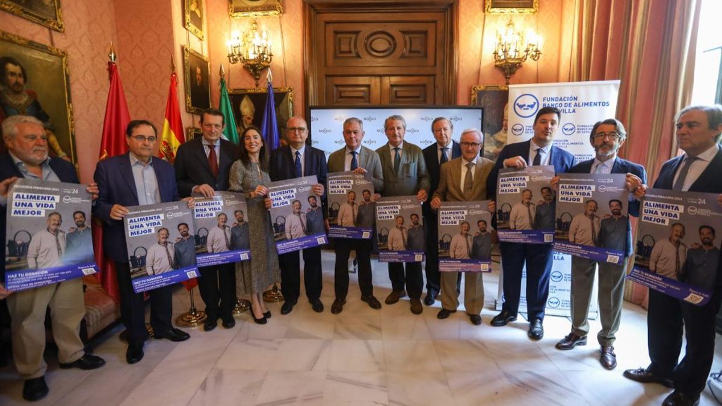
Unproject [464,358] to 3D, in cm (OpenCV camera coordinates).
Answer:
(78, 116, 264)

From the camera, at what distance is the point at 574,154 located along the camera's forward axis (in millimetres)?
3516

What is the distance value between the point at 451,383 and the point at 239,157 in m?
2.35

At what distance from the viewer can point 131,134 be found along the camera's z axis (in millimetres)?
2506

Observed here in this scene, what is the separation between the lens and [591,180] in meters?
2.42

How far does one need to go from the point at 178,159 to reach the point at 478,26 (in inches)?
176

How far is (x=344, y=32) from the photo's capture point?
17.4 feet

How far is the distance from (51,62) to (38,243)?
2076mm

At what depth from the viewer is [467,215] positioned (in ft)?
9.63

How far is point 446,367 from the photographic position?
252 cm

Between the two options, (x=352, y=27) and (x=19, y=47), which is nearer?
(x=19, y=47)

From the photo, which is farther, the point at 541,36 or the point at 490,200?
the point at 541,36

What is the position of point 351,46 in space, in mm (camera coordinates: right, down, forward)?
(-149, -2352, 5297)

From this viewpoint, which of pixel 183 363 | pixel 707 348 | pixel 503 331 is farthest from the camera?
pixel 503 331

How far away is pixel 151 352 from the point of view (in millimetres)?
2734

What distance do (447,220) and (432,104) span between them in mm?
2756

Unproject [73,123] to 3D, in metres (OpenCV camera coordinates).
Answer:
(-2.80, -0.78, 3.43)

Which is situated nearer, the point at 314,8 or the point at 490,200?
the point at 490,200

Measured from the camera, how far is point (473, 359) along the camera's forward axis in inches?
103

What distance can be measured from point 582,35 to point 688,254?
3680 millimetres

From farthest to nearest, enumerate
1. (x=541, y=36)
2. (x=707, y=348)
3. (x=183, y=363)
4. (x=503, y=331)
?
(x=541, y=36) → (x=503, y=331) → (x=183, y=363) → (x=707, y=348)

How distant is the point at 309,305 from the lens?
3.59 metres

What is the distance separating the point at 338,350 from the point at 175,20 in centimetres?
426
